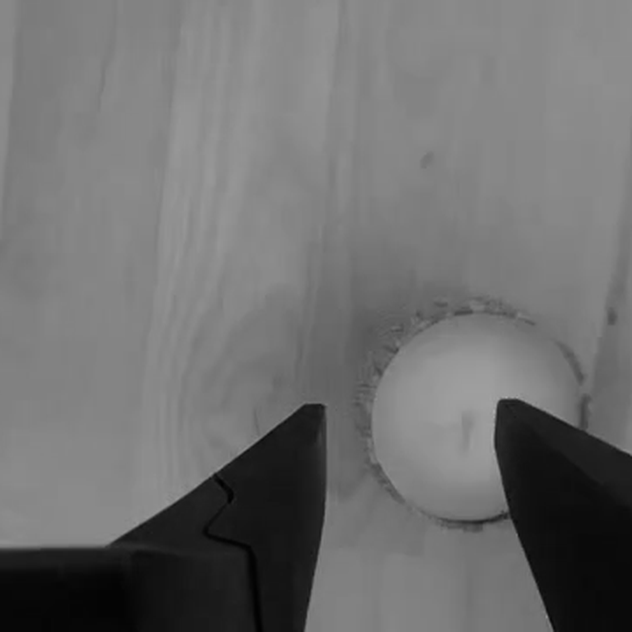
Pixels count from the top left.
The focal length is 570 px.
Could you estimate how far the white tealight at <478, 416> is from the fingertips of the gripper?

~4.0 centimetres

